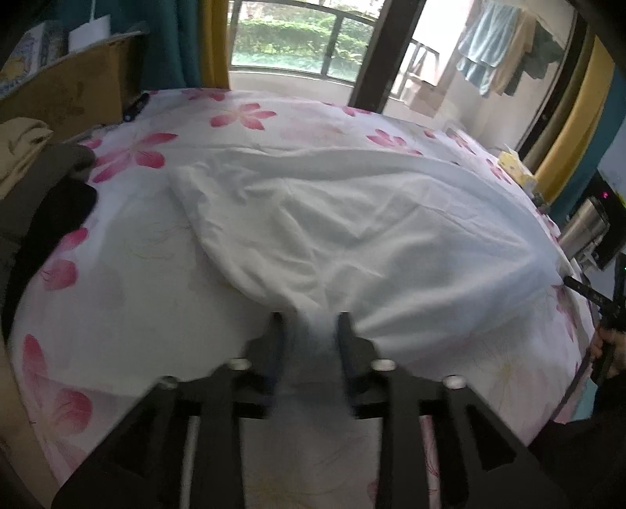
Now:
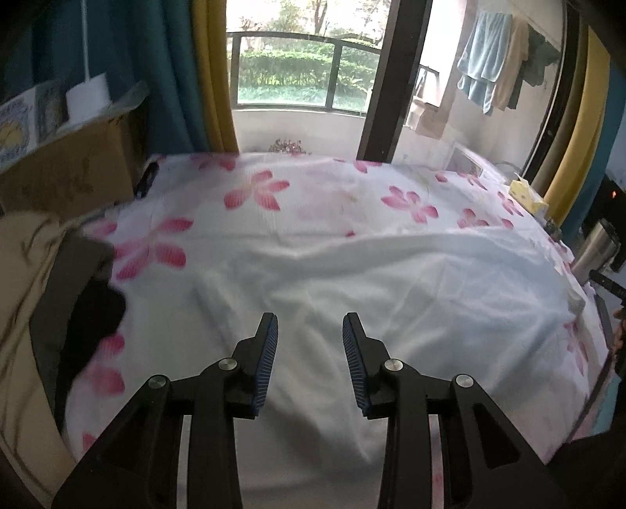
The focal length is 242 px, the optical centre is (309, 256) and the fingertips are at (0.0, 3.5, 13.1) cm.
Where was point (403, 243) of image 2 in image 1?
[387, 161]
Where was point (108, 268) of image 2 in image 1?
[87, 172]
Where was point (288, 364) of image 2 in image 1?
[258, 244]
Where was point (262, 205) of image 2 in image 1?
[247, 126]
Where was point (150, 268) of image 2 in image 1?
[127, 170]
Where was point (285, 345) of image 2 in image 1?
[255, 228]
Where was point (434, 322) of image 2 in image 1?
[418, 227]
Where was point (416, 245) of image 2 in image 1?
[401, 165]
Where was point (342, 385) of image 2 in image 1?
[318, 267]
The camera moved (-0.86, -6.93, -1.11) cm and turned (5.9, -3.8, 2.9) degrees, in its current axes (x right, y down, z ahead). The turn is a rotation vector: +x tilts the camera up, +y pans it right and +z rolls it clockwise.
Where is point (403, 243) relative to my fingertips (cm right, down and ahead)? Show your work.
Same point in image 1: (387, 161)
Lens distortion: too large to triangulate
Estimated depth: about 28.9 cm
Right of the camera: about 11.8 cm
Down from the camera: about -1.6 cm
From the fingertips = (right, down, depth) - fingertips = (11.8, -1.6, 28.9) - (0.0, 3.5, 13.1) = (11.8, -5.1, 15.8) cm
Between the fingers? no
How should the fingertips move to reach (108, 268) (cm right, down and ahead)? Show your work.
Same point in image 1: (87, 172)
Lens distortion: too large to triangulate
Estimated depth: about 18.6 cm
Right of the camera: about -20.8 cm
Down from the camera: about 1.3 cm
From the fingertips = (right, down, depth) - fingertips = (-20.8, 1.3, 18.6) - (0.0, 3.5, 13.1) = (-20.8, -2.2, 5.5) cm
Between the fingers? no
